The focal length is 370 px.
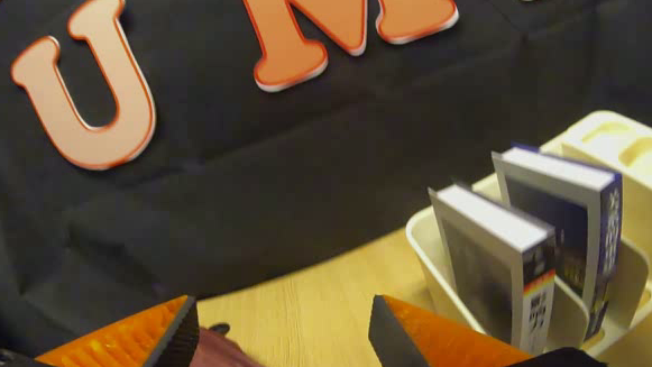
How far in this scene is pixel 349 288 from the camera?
0.649 metres

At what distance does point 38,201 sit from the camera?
1.921 feet

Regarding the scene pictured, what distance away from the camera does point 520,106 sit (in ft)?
2.233

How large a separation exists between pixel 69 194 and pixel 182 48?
41.4cm

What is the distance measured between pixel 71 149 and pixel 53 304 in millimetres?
396

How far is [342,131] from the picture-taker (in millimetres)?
620

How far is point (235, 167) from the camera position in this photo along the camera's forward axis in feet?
2.017

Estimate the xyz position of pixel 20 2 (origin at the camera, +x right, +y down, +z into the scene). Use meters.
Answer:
(-0.565, -0.369, 0.402)

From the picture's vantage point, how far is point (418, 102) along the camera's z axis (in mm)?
622

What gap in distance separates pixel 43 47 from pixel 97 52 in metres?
0.124

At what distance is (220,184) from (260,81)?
0.735 feet

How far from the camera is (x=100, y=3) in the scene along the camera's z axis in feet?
1.437

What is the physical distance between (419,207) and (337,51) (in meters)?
0.408

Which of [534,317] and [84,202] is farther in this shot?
[84,202]

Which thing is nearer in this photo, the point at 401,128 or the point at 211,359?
the point at 211,359

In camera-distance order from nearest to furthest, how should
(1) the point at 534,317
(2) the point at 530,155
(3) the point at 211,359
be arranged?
(1) the point at 534,317 → (2) the point at 530,155 → (3) the point at 211,359

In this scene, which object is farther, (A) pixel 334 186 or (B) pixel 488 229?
(A) pixel 334 186

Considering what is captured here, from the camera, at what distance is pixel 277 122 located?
1.921 ft

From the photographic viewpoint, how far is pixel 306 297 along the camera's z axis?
665 mm

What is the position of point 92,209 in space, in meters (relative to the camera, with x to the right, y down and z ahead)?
(-0.461, 0.074, 0.609)

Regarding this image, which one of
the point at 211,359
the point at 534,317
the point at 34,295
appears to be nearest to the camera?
the point at 534,317

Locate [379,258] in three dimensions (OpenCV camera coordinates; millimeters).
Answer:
(111, 173, 707)

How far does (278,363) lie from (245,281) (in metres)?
0.268
